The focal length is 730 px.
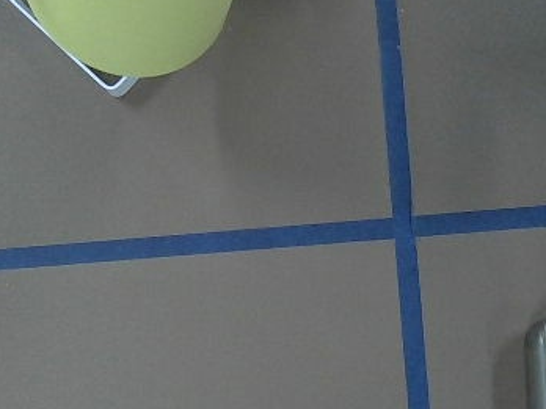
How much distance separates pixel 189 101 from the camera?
1.141ft

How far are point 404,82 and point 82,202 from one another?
16.1 centimetres

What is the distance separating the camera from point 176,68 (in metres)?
0.265

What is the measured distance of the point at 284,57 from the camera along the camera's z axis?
35.0 cm

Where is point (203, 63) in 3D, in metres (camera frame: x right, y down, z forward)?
(-0.033, -0.066, 0.349)

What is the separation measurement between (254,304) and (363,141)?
0.300 feet

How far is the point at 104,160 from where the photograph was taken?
13.59 inches

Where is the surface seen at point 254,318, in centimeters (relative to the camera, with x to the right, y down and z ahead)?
(-0.8, 5.4, 33.9)

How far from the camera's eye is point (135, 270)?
0.341 m

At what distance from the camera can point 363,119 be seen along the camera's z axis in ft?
1.138

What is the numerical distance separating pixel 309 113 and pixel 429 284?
9.7cm

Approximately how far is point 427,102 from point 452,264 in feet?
0.250

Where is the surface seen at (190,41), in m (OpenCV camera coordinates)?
(-0.028, -0.055, 0.252)

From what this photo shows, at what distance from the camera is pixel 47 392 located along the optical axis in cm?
33.6

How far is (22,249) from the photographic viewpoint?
34.1 centimetres

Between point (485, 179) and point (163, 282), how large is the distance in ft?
0.516

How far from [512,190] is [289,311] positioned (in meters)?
0.117

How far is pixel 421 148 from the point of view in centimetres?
34.6
